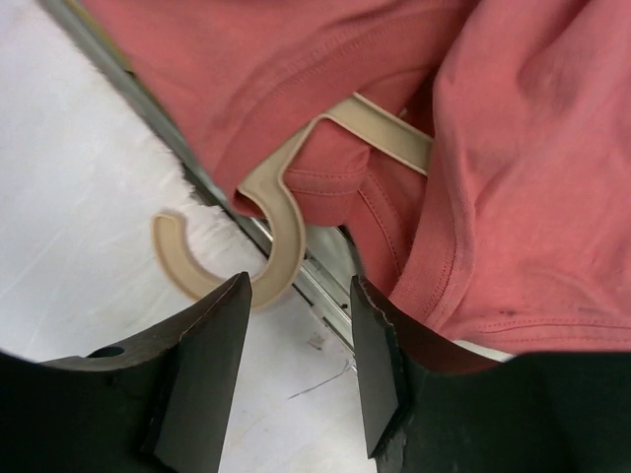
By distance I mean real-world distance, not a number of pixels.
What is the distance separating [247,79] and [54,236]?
14.2cm

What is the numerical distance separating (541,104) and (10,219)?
0.870ft

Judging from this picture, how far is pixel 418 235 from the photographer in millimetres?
166

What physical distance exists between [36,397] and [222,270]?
0.163 m

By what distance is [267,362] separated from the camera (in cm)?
20.9

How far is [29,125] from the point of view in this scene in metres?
0.204

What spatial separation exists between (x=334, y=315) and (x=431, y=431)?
147mm

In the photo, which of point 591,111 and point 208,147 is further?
point 208,147

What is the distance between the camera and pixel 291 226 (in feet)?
0.615

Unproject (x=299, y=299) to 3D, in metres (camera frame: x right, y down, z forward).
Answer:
(-0.009, 0.030, 0.202)

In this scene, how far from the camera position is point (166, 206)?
0.202m

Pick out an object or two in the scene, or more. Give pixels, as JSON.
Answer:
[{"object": "light beige wooden hanger", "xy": [287, 247]}]

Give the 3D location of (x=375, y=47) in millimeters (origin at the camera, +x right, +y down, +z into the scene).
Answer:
(25, -80, 159)

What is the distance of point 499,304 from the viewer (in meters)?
0.167

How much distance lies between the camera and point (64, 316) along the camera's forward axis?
0.219 metres

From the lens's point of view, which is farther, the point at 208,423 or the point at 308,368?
the point at 308,368

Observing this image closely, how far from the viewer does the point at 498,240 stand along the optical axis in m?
0.164

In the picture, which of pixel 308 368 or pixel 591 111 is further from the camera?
pixel 308 368
